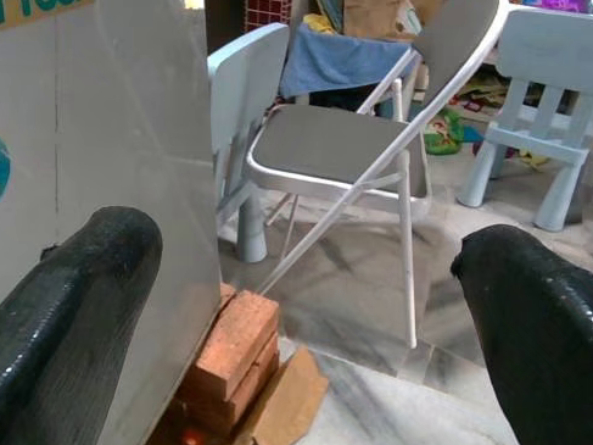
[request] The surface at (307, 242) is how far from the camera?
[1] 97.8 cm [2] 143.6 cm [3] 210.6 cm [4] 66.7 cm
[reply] [1] 97.8 cm
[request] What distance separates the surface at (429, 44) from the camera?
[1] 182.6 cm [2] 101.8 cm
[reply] [2] 101.8 cm
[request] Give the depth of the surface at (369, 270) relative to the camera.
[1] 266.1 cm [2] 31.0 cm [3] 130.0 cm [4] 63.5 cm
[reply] [3] 130.0 cm
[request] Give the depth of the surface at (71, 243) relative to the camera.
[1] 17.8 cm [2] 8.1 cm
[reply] [2] 8.1 cm
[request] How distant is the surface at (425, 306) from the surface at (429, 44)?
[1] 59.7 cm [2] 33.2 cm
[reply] [1] 59.7 cm
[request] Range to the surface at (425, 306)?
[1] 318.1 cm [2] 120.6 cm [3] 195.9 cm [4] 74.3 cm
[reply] [2] 120.6 cm
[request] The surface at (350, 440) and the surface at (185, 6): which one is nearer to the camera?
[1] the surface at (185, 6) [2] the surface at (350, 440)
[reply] [1] the surface at (185, 6)
